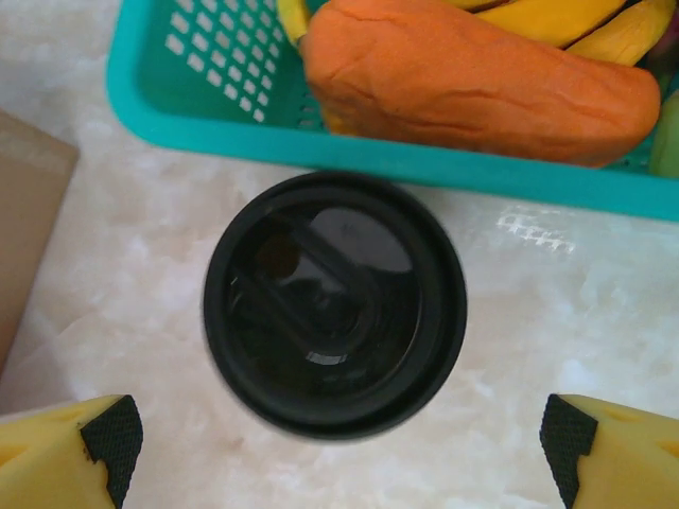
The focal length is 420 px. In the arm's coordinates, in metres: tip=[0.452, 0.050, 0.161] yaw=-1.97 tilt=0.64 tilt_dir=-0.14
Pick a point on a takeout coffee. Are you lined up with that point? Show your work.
Takeout coffee: pixel (335, 334)
Spot straight below the gripper: (359, 397)
Error right in the image ≈ -0.007 m
Error up in the image ≈ 0.018 m
Image right, in the arm's axes = (cos(yaw), sin(yaw)) = (cos(-1.97), sin(-1.97)) = (-0.389, -0.921)
Image up, in the arm's axes = (-sin(yaw), cos(yaw)) = (0.921, -0.389)
Move = error right × image right + error up × image up = -0.007 × (-0.389, -0.921) + 0.018 × (0.921, -0.389) = (0.019, -0.001) m
Target = tip + move = (0.452, 0.050) + (0.019, -0.001) = (0.471, 0.049) m
Distance to move = √(0.019² + (-0.001)²) = 0.019 m
Lined up (within 0.02 m)? 0.019 < 0.02, so yes
